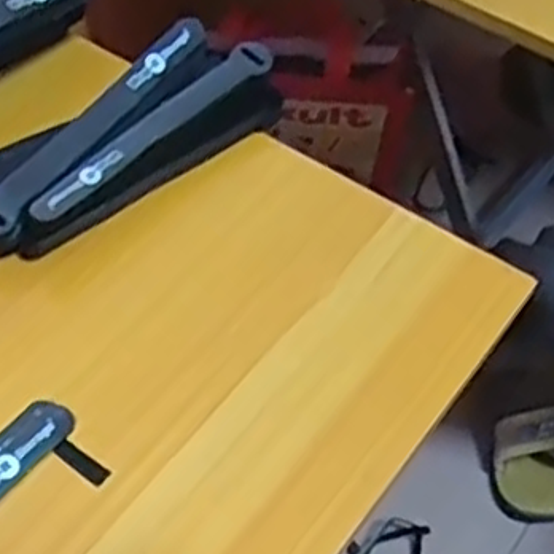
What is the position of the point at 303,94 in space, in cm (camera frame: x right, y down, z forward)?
(2.7, -19.3, 100.9)

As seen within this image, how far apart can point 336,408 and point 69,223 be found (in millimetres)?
185

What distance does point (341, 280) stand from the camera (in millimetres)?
542

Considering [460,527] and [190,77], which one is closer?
[190,77]

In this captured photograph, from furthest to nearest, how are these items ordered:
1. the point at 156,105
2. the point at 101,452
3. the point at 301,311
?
the point at 156,105, the point at 301,311, the point at 101,452

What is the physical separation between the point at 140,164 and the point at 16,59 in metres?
0.14

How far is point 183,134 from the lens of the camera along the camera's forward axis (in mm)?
588

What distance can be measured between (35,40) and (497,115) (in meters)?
0.78

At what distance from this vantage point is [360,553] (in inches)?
37.93

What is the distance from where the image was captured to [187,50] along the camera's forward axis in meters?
0.60

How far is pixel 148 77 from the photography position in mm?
585

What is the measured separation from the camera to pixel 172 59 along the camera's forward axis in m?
0.60

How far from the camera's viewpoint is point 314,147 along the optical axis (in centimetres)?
106.3

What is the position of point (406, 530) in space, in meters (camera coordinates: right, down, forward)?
(0.133, 0.261, 0.972)

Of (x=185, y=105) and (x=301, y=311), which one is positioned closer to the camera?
(x=301, y=311)

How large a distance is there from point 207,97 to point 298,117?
0.45 m

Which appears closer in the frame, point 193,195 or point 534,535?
point 193,195

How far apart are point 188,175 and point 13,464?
0.21m

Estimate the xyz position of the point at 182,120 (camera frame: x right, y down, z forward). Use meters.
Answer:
(-0.059, -0.097, 0.586)

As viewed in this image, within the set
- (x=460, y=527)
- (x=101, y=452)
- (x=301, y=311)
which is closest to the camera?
(x=101, y=452)

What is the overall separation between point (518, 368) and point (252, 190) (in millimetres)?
526

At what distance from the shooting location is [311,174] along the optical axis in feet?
1.95

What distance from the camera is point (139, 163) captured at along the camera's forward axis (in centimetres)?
56.8
